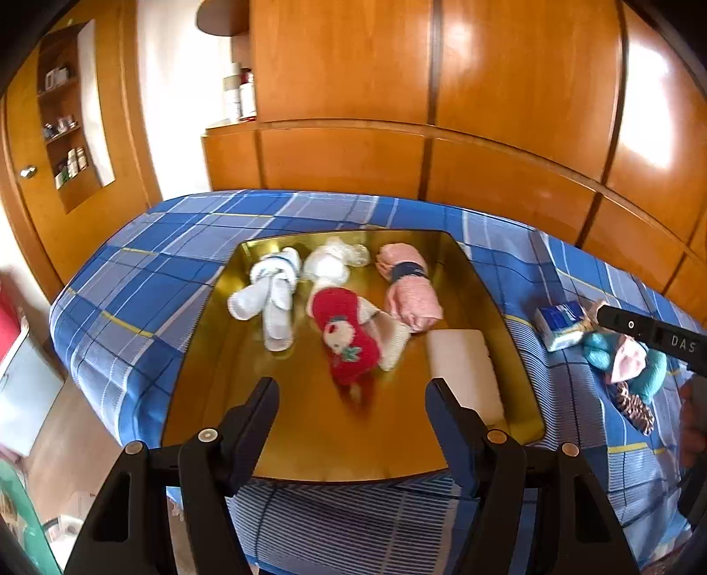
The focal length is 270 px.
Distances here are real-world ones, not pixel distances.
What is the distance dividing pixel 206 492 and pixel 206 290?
328 millimetres

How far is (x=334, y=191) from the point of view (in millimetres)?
564

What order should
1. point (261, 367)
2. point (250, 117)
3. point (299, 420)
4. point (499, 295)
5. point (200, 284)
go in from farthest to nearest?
point (250, 117) > point (200, 284) > point (499, 295) > point (261, 367) > point (299, 420)

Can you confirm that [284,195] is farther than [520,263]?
Yes

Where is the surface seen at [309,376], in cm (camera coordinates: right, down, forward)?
(-3.7, 6.2, 23.9)

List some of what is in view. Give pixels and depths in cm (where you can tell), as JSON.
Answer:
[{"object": "gold tray", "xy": [309, 425], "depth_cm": 20.6}, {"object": "dark band", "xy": [407, 270]}, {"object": "white plush", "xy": [329, 263], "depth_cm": 27.7}, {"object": "bed", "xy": [146, 282], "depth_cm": 34.1}, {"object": "white knotted cloth", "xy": [271, 294], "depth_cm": 26.6}]

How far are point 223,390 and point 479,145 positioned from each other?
548 mm

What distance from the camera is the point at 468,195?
1.549 ft

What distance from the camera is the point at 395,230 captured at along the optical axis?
32.6 centimetres

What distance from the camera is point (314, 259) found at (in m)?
0.282

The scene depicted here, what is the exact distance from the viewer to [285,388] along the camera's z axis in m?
0.230

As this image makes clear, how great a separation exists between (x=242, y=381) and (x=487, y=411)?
8.57 inches

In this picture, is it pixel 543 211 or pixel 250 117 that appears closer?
pixel 543 211

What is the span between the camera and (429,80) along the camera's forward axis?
0.339 meters

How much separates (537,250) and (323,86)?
0.506 m

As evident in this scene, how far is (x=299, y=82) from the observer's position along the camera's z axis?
0.400m

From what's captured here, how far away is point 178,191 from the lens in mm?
1357

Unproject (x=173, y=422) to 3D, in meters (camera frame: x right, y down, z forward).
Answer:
(-0.131, 0.084, 0.156)
